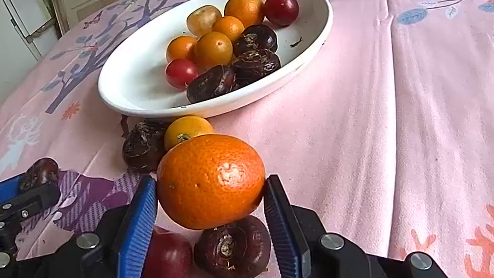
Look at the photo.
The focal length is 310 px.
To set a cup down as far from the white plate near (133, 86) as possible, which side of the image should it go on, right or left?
right
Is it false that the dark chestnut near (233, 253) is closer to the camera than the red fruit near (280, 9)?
no
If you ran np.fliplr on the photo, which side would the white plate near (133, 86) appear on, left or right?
right
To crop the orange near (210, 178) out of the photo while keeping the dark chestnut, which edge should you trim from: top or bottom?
top
